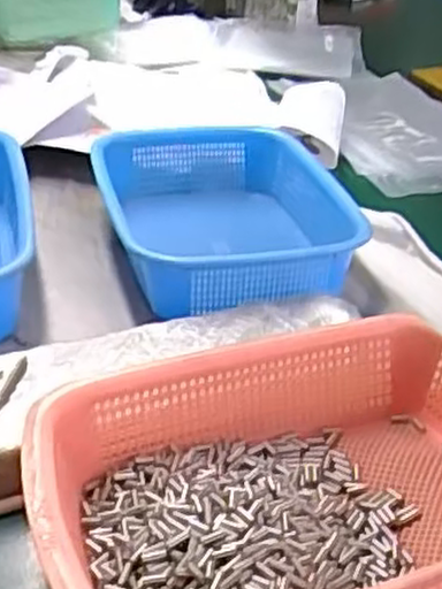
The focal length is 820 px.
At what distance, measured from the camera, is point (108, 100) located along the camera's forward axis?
3.933 ft

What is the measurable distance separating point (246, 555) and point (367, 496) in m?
0.11

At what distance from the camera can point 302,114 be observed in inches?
40.74

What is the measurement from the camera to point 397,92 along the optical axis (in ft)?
4.08

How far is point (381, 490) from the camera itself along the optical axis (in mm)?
507

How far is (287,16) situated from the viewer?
1.41m

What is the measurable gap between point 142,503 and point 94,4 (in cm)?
104.0

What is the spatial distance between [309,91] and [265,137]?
25.2cm

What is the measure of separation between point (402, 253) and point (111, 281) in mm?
279

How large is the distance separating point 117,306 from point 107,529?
29.0 centimetres

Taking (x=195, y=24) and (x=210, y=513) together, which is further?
(x=195, y=24)

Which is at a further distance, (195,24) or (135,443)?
(195,24)

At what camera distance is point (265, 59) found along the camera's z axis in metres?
1.30

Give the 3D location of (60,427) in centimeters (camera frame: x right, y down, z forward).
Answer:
(-9.1, 7.7, 48.0)

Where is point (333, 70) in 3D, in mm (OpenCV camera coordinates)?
(169, -331, 1261)

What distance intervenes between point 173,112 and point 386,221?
46.9 cm

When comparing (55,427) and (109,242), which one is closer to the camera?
(55,427)

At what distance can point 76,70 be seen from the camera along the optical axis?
45.13 inches

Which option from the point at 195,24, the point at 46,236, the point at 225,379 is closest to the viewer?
the point at 225,379

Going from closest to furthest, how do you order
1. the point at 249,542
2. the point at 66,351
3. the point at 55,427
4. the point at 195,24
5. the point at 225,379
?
the point at 249,542 < the point at 55,427 < the point at 225,379 < the point at 66,351 < the point at 195,24

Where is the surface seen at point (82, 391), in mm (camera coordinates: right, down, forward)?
(-81, 58, 493)

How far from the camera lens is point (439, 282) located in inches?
29.98

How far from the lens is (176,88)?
3.864ft
